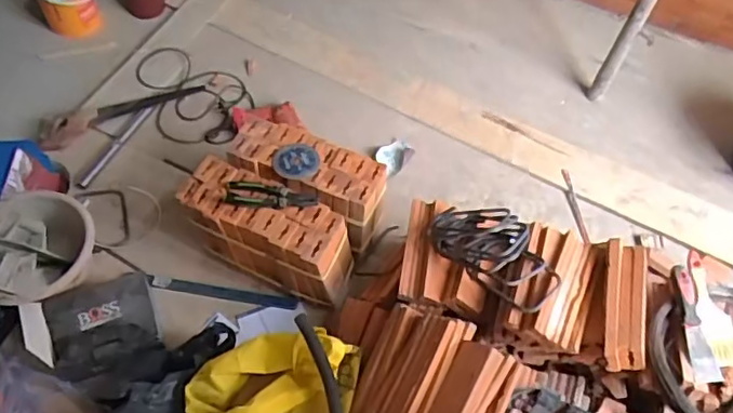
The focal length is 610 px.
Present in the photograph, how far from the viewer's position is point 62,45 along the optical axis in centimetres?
173.9

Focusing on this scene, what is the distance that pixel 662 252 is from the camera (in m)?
1.502

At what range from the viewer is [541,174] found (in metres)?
1.601

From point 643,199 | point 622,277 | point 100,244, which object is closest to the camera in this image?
point 622,277

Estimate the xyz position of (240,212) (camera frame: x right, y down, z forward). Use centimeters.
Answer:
(-25.5, 1.2, 124.1)

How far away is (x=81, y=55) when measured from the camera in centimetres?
174.4

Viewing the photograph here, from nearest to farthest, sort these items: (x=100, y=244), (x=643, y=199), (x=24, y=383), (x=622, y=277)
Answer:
(x=622, y=277), (x=24, y=383), (x=100, y=244), (x=643, y=199)

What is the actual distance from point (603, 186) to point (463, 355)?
2.541 ft

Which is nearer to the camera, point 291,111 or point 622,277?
point 622,277

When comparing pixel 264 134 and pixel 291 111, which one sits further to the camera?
pixel 291 111

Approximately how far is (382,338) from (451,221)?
10.60 inches

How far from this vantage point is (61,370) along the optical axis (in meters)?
1.193

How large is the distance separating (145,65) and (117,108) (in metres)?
0.170

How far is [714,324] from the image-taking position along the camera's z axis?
1.071 metres

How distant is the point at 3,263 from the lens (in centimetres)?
117.9

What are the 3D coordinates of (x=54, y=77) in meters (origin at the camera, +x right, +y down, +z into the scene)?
(-0.875, -0.362, 1.718)

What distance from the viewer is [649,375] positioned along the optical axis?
40.07 inches

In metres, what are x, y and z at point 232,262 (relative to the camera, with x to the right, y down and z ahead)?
(-0.304, 0.127, 1.396)

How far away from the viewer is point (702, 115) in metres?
1.782

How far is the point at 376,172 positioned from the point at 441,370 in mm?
463

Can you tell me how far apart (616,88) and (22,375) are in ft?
5.387

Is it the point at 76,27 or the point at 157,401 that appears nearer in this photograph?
the point at 157,401

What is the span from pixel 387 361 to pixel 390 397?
9.1 cm
